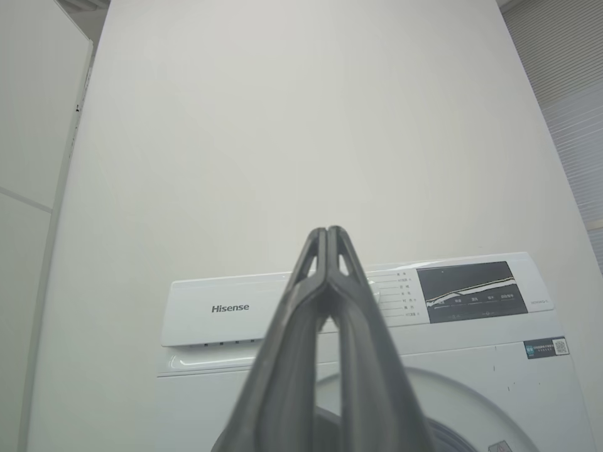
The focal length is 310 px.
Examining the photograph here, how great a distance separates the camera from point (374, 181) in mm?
1121

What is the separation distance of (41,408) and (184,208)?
2.434ft

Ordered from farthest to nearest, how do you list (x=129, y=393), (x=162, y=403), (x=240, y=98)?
(x=240, y=98), (x=129, y=393), (x=162, y=403)

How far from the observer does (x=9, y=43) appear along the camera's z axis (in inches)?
33.83

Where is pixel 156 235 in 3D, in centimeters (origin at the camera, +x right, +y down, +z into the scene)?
(-47.8, 3.2, 107.7)

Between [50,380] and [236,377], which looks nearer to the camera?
[236,377]

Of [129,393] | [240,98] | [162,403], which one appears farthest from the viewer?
[240,98]

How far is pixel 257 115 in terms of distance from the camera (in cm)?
118.2

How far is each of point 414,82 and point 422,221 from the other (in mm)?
617

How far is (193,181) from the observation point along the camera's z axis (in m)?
1.12

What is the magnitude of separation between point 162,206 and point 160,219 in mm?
44

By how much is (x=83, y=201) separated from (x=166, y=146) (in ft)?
1.08

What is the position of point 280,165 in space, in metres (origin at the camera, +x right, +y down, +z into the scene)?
(-0.076, -0.219, 1.130)

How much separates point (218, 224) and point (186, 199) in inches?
5.69

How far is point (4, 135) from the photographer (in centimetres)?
85.7

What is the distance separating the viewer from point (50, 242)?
1.06 m

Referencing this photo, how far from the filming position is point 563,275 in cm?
100.6

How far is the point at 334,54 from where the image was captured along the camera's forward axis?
1.27 meters

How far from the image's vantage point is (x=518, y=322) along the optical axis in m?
0.44

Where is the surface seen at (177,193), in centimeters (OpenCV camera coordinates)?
(-42.4, -11.2, 110.8)

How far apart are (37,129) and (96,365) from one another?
741mm

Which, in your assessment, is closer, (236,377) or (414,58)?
(236,377)

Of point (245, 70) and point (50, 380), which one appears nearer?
point (50, 380)
